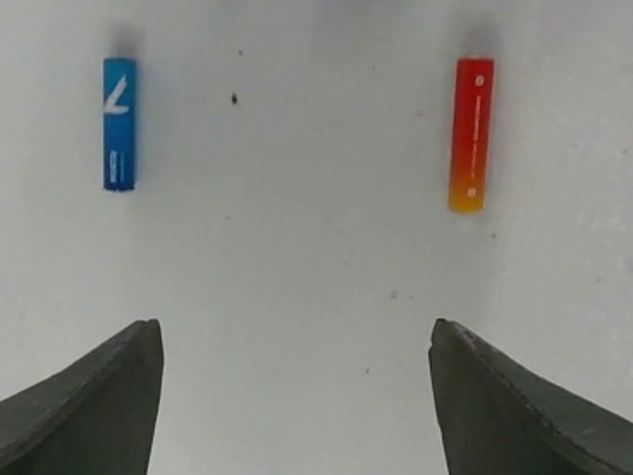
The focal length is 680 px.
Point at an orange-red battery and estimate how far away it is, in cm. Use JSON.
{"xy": [473, 71], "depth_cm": 18.5}
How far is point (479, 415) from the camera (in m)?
0.11
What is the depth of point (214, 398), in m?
0.24
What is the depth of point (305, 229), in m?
0.22
